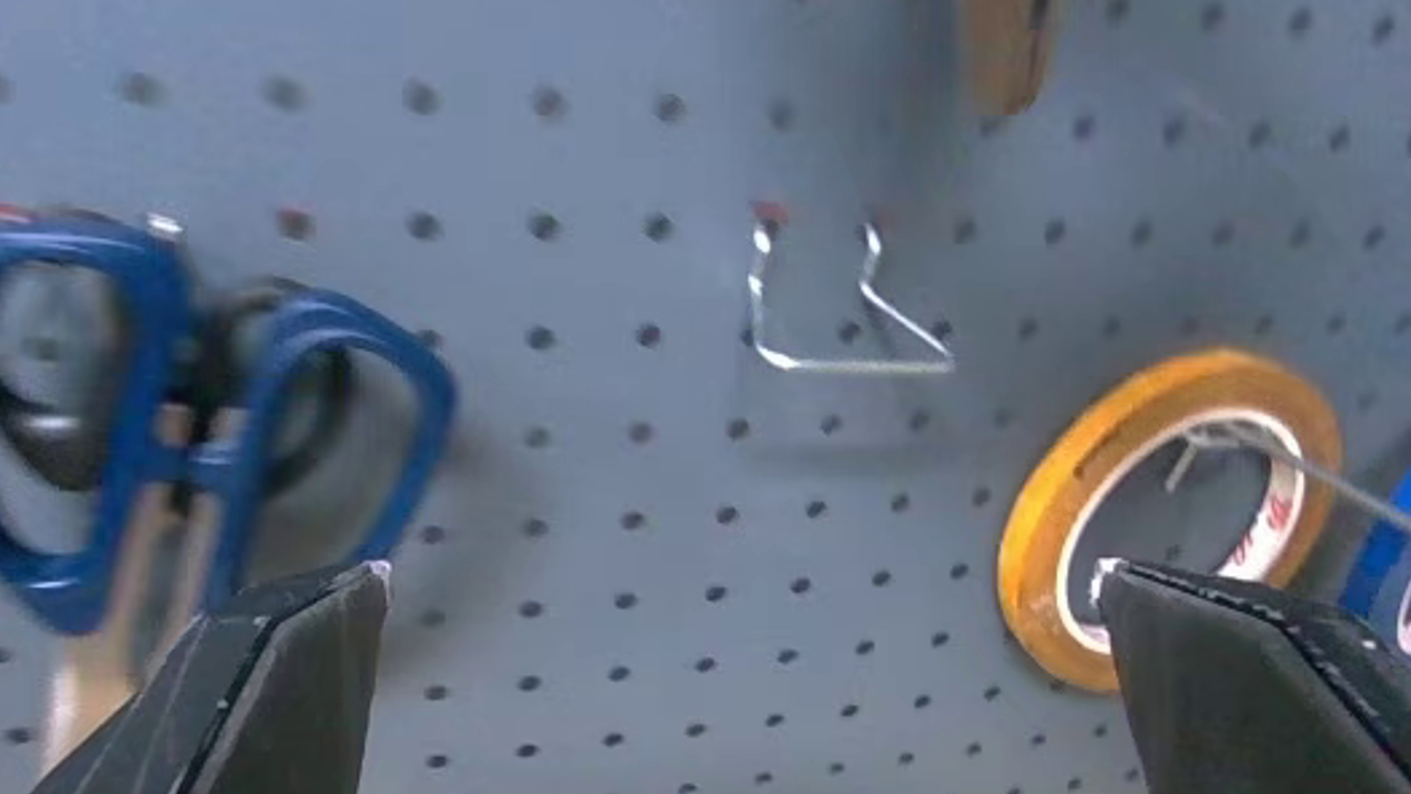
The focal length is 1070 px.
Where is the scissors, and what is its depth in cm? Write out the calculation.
Pixel: (215, 401)
Edge pixels: (34, 215), (249, 565)
Apparent size = √((249 - 34)² + (565 - 215)²) = 411 px
Real size ≈ 7.1 cm
Depth = focal length · real size / apparent size = 1070 · 7.1 / 411 = 18.5 cm
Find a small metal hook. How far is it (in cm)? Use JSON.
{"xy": [771, 352], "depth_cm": 24.3}
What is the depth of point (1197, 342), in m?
0.273
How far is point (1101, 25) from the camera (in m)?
0.222
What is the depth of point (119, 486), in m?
0.191
